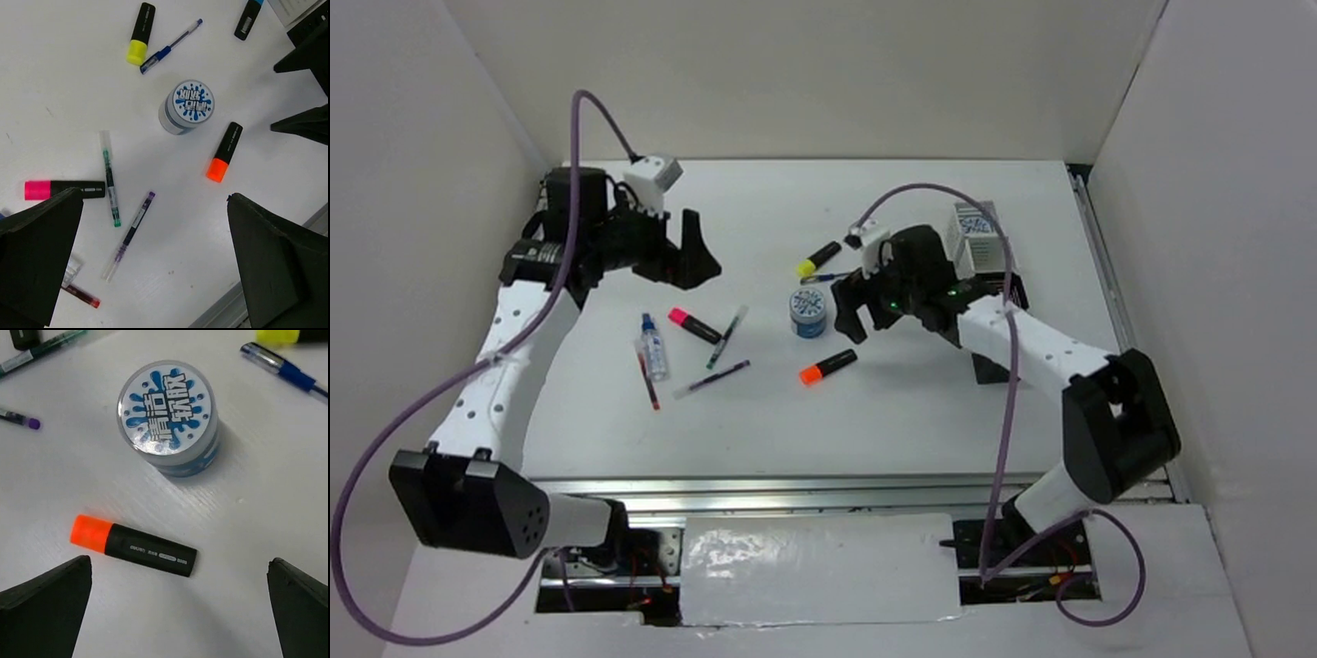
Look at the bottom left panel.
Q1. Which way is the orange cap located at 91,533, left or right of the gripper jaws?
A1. left

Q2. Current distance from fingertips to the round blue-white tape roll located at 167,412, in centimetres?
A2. 10.3

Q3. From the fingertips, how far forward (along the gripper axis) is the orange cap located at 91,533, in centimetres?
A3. 8.0

